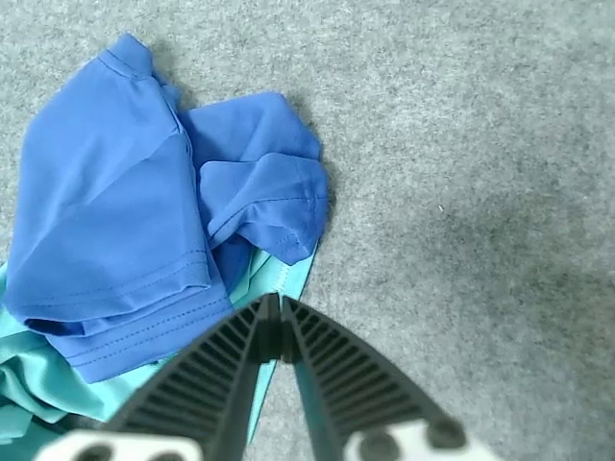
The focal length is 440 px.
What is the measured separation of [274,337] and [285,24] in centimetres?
16.4

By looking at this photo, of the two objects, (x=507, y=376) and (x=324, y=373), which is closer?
(x=324, y=373)

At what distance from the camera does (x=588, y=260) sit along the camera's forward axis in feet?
0.592

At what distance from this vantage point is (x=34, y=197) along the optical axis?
8.30 inches

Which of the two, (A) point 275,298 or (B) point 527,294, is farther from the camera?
(B) point 527,294

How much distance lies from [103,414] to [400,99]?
0.197 metres

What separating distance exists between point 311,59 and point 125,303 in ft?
0.452

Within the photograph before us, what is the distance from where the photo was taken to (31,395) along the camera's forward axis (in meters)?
0.189

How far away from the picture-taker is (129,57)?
21.3cm

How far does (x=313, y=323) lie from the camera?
0.115 metres

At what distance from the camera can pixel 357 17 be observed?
0.699 feet

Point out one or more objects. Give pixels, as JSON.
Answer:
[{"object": "blue shirt", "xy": [115, 192]}]

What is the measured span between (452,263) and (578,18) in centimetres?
12.6

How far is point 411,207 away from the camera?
0.189 meters

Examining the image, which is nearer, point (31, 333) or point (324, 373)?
point (324, 373)

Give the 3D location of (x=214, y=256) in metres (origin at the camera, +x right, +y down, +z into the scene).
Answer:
(-0.033, 0.012, 0.170)

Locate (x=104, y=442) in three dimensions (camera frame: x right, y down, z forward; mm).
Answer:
(-32, 35, 72)

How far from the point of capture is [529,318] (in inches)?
7.08
